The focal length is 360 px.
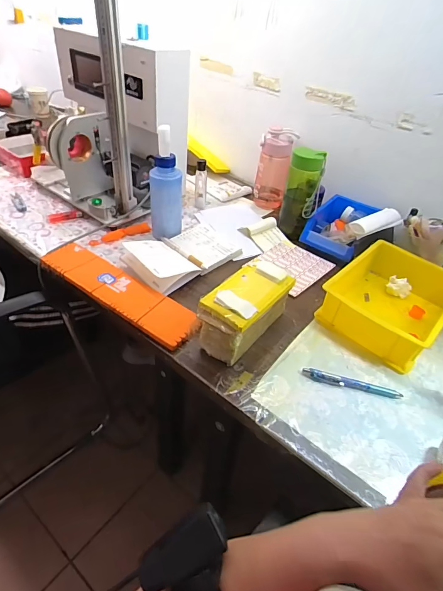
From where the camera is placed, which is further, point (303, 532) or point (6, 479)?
point (6, 479)

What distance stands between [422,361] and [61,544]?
3.067 feet

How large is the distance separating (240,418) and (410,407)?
241mm

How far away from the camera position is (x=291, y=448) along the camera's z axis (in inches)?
17.82

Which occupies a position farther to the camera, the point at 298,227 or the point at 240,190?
the point at 240,190

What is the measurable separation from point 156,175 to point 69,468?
83.7 centimetres

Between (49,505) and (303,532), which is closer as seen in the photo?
(303,532)

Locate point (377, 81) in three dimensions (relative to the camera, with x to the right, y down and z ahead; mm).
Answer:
(317, -436, 723)

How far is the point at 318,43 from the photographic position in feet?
2.468

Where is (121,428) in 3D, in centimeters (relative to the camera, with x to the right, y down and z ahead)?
(-30.6, 40.6, 110.2)

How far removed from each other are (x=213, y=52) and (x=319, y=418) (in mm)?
900

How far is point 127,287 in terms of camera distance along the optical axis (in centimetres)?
64.6

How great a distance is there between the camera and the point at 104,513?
959 millimetres

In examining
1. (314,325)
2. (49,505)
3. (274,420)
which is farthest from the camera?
(49,505)

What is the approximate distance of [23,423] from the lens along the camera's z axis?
1.070 metres

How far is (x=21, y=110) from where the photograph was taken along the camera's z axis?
4.627 feet

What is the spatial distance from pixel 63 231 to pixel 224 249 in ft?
1.166

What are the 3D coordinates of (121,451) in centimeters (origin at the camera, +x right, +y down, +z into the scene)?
(-29.4, 45.6, 106.0)

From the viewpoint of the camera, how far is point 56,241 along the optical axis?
0.751m

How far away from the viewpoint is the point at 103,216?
79.6 centimetres

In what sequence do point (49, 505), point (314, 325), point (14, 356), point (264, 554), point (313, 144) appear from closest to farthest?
1. point (264, 554)
2. point (314, 325)
3. point (14, 356)
4. point (313, 144)
5. point (49, 505)

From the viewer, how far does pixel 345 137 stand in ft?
2.616

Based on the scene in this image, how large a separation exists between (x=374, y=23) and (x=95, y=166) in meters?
0.650
